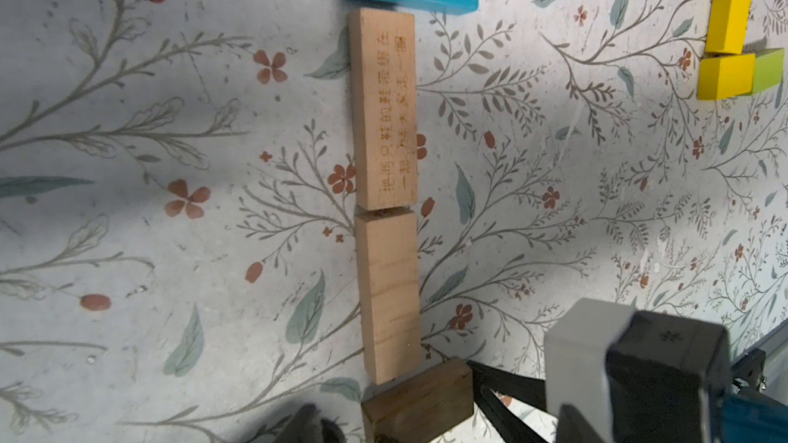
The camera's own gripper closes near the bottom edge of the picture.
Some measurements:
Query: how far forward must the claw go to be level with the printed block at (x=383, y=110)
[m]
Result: 0.098
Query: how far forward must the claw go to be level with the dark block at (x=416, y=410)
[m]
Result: 0.069
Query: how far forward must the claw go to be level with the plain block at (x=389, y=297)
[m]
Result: 0.080
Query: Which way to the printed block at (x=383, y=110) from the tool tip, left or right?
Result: left
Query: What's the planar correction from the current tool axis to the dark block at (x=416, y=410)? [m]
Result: 0.010 left and 0.087 down
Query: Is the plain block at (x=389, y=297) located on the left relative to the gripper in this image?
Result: Yes.
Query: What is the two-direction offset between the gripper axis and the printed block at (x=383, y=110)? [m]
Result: 0.021 left and 0.045 up
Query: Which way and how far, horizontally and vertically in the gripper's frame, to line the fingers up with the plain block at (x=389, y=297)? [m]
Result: 0.021 left and 0.030 down
